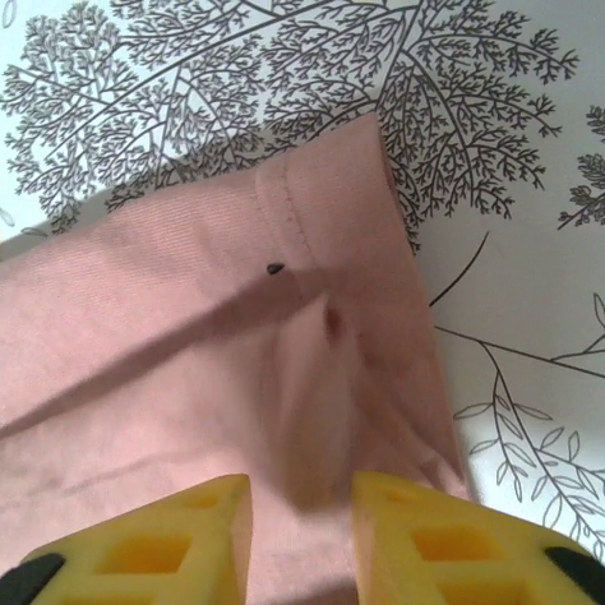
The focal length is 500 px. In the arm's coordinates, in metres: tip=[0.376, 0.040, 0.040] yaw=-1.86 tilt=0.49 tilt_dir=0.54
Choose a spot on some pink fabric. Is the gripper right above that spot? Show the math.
Pink fabric: at (132, 363)
Going straight down, the gripper lands at: (333, 456)
Gap right in the image: about -0.056 m
Gap up in the image: about 0.017 m
Image right, in the arm's axes = (cos(yaw), sin(yaw)) = (cos(-1.86), sin(-1.86)) = (-0.285, -0.958)
Image up, in the arm's axes = (-sin(yaw), cos(yaw)) = (0.958, -0.285)
Move = gap right * image right + gap up * image up = -0.056 * (-0.285, -0.958) + 0.017 * (0.958, -0.285) = (0.032, 0.049) m
Target = tip + move = (0.376, 0.040) + (0.032, 0.049) = (0.408, 0.089) m
Distance to move = sqrt(0.032^2 + 0.049^2) = 0.059 m
Lined up (within 0.02 m)? 0.059 >= 0.02, so no
